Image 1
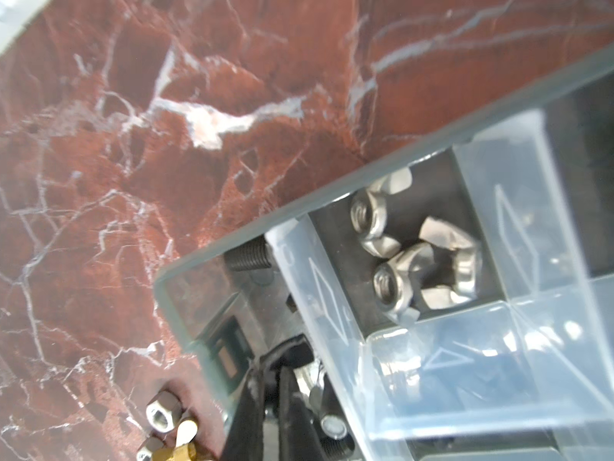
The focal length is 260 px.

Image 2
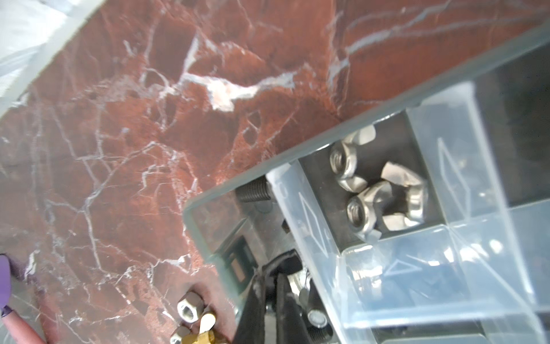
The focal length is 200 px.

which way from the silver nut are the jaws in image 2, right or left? right
